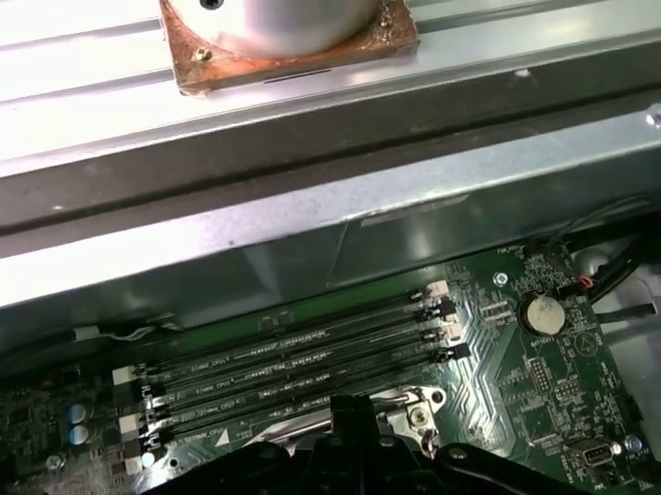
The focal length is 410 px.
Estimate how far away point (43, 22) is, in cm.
25.8
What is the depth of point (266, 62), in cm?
25.4
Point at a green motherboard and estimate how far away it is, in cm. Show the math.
Position in the image: (116, 423)
Opposite edges: (56, 370), (616, 369)
Span in the image = sqrt((616 - 56)^2 + (370 - 369)^2) = 560 px
Physical span ≈ 27.7 cm
Depth = focal length * physical span / span in the image = 410 * 27.7 / 560 = 20.3 cm
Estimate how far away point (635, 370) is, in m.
0.223
